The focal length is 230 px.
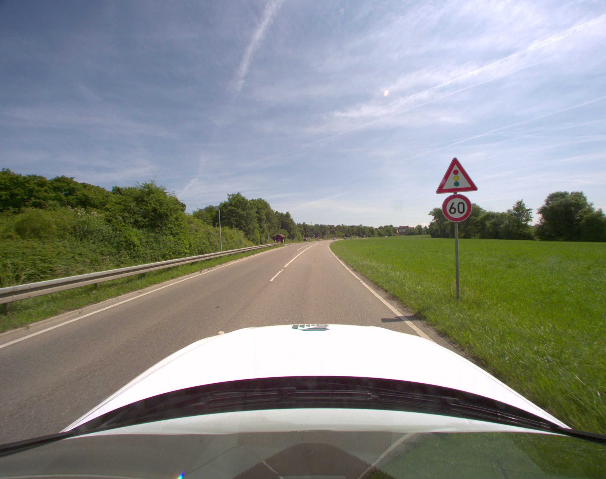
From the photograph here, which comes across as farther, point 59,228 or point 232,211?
point 232,211

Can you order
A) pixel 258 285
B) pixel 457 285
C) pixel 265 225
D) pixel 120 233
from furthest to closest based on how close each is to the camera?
pixel 265 225 > pixel 120 233 > pixel 258 285 > pixel 457 285

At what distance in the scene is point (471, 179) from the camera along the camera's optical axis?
4.83m

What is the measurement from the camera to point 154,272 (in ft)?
30.5

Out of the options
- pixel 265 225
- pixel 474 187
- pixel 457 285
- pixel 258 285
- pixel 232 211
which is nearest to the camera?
pixel 474 187

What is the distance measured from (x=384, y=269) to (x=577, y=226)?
7817 cm

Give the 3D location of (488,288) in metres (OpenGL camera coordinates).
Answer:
(4.82, -1.33, -6.04)

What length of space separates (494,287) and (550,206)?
81641 mm

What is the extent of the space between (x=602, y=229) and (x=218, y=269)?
82.1 m

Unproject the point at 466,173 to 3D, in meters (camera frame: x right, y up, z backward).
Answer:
(3.41, 1.36, -4.85)

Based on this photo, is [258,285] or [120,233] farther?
[120,233]

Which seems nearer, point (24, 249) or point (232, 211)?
point (24, 249)

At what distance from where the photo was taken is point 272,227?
76253mm

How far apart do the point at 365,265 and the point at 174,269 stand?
907 cm

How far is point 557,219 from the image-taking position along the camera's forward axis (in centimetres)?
6058

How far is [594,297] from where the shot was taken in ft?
15.9

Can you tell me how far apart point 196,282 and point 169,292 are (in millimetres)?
1532

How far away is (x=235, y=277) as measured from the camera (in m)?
9.18

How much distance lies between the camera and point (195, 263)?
12.4 meters

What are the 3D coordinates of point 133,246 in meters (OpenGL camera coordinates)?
(-10.48, -0.50, -13.65)

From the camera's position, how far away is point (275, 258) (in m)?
18.2

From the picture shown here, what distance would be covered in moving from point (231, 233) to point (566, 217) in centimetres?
8300

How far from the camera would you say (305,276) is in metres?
9.00
